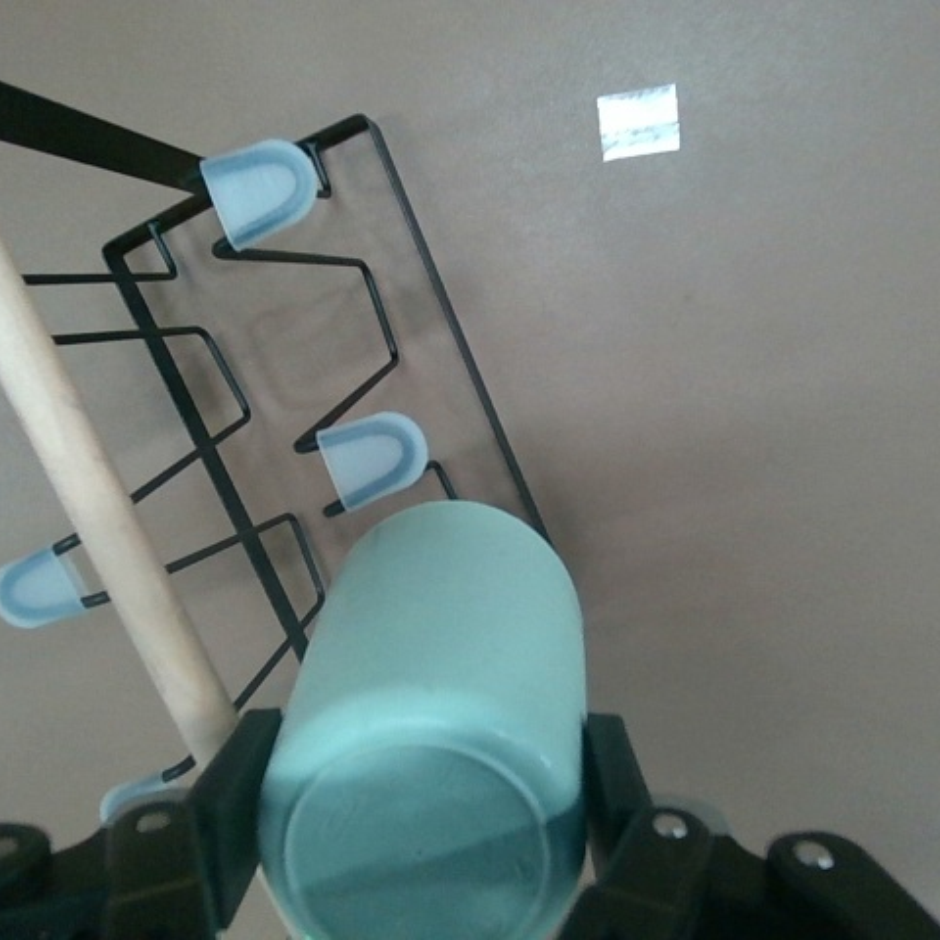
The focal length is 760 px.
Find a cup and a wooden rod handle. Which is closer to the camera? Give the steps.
Cup: at (425, 735), depth ≈ 11.7 cm
Wooden rod handle: at (44, 422), depth ≈ 15.0 cm
Compare the depths: 11.7 < 15.0
Closer: cup
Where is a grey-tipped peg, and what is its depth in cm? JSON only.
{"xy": [371, 455], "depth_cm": 17.9}
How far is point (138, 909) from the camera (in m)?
0.090
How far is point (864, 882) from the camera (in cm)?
9.9
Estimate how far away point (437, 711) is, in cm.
11.8
